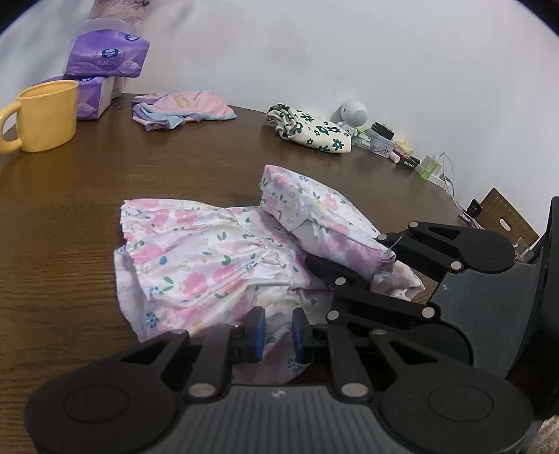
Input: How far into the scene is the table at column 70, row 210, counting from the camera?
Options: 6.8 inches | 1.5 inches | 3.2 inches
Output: 6.8 inches
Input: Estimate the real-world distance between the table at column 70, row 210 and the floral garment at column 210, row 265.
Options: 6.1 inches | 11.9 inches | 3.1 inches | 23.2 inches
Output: 6.1 inches
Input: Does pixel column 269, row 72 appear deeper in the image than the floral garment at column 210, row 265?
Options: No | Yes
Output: Yes
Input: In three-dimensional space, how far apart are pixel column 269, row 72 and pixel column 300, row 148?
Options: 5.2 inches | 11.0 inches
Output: 11.0 inches
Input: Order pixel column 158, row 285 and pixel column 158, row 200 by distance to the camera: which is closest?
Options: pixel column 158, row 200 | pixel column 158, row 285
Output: pixel column 158, row 285
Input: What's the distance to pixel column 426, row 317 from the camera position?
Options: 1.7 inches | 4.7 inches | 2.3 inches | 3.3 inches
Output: 4.7 inches
